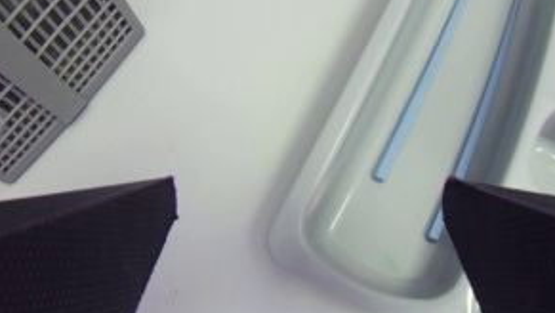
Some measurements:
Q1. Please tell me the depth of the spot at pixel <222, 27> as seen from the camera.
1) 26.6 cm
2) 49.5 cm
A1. 1

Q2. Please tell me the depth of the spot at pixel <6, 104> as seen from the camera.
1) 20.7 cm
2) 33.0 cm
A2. 1

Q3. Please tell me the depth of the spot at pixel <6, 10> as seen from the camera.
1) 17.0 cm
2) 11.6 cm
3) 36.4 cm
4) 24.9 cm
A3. 1

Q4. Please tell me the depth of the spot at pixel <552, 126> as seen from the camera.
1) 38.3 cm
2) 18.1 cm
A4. 2

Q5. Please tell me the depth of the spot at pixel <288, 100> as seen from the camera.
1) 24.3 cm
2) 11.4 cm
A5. 1

